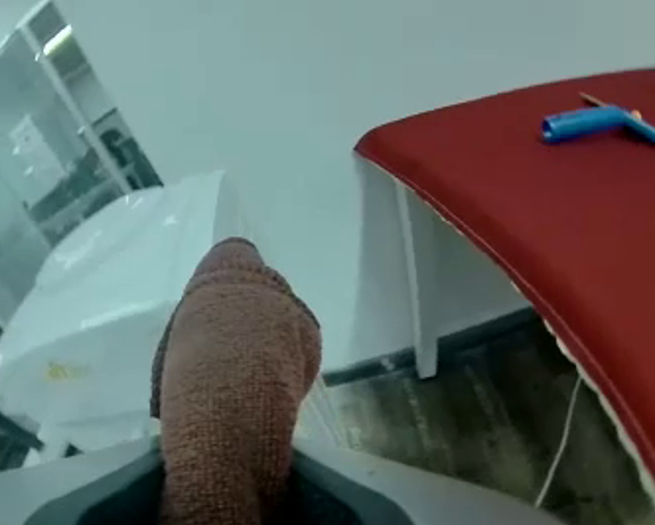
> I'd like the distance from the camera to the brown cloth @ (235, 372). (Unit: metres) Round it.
~0.07 metres.
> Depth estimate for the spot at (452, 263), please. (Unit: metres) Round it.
~0.77 metres.
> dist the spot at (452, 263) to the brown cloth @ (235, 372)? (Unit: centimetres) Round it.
~78 centimetres.
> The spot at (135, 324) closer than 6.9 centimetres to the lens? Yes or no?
No.
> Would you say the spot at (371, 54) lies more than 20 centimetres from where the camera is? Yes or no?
Yes.
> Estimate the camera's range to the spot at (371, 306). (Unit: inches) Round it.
~32 inches.
